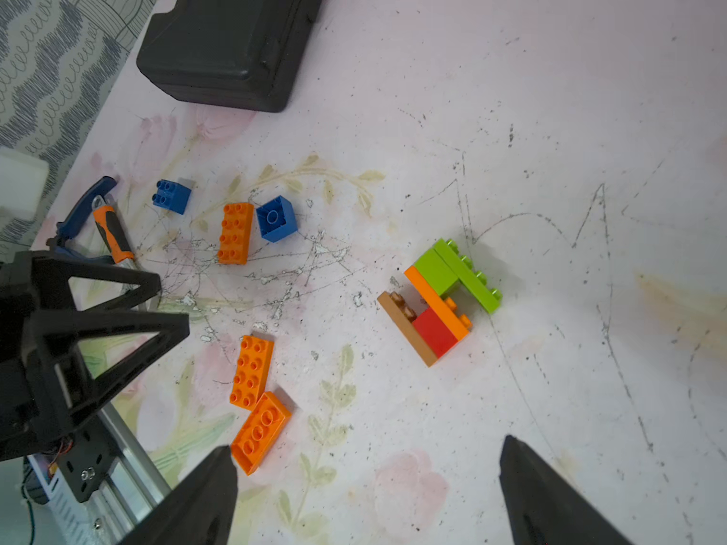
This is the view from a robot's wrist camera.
Lining my fingers up with the black case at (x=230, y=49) takes a sideways move of 14 centimetres to the left.
From where the picture was taken, the black case is about 32 centimetres away.
The Euclidean distance from the gripper fingertips to the upturned blue square is 27 centimetres.
In the camera picture, the jaws need to travel toward the black case by going up.
